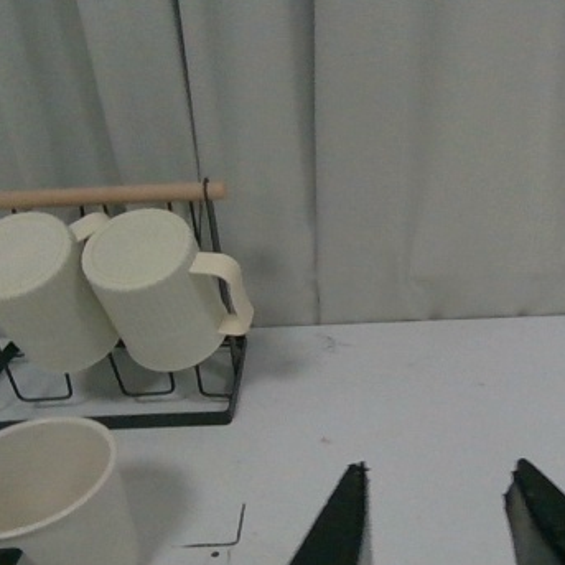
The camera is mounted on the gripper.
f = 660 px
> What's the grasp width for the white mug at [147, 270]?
~0.086 meters
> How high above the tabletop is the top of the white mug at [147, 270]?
~0.170 meters
